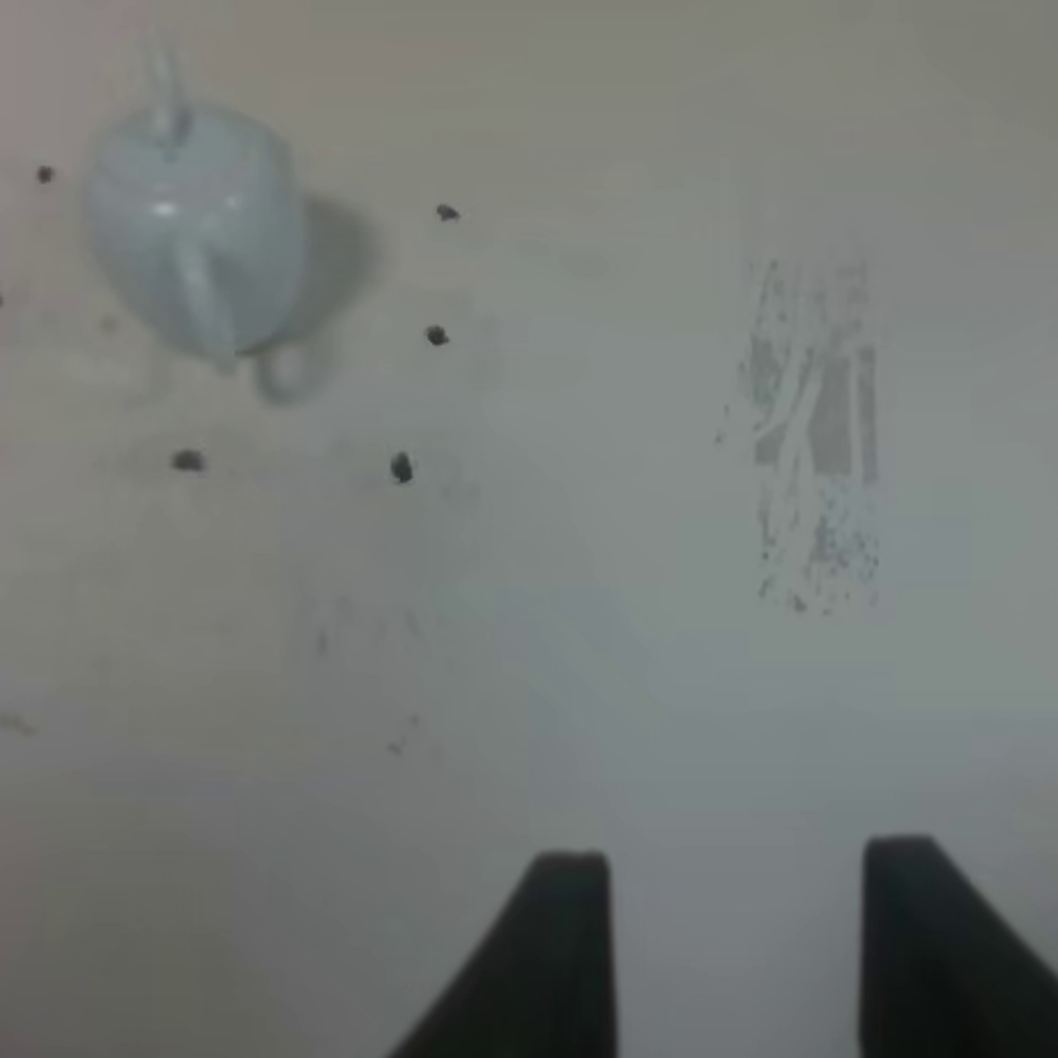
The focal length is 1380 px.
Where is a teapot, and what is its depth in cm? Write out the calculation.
Position in the image: (194, 217)
Endpoints: (134, 308), (270, 129)
Size in pixels = √((270 − 134)² + (308 − 129)²) = 225 px
Real size ≈ 7.6 cm
Distance from the camera = focal length × real size / size in pixels = 1380 × 7.6 / 225 = 46.6 cm
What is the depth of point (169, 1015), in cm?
10.1
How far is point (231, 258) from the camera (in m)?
0.46
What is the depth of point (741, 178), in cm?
57.1
